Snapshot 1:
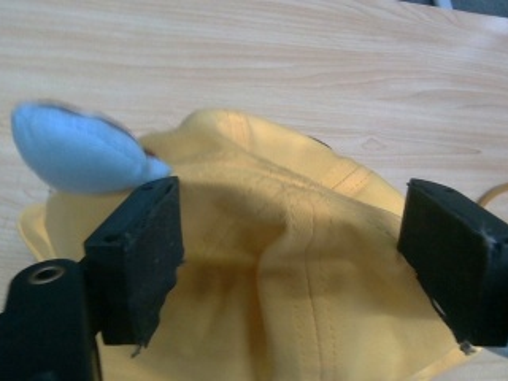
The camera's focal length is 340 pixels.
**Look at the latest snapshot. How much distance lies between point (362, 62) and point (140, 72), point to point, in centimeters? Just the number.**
20.2

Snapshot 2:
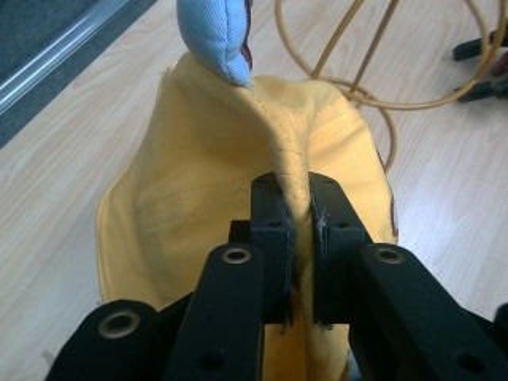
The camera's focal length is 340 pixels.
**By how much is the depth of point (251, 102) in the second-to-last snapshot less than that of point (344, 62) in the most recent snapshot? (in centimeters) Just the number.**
17.4

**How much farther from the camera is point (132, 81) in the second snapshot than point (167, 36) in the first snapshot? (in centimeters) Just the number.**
13.8

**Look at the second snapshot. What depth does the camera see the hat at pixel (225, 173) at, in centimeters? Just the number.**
14.9

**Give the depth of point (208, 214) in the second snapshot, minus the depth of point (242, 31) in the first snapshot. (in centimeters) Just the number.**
-15.7

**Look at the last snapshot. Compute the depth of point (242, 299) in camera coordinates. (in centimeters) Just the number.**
6.1

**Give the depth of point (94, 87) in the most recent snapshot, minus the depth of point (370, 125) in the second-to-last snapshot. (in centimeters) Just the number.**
13.6

